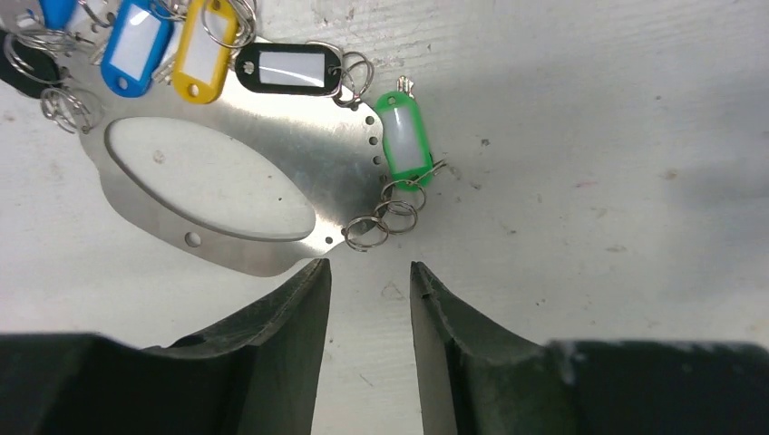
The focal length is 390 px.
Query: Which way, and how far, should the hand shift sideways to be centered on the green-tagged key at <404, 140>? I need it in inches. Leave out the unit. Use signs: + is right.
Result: 0.6
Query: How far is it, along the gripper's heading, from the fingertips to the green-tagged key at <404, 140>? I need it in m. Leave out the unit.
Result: 0.070
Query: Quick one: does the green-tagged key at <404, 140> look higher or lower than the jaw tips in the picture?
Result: higher
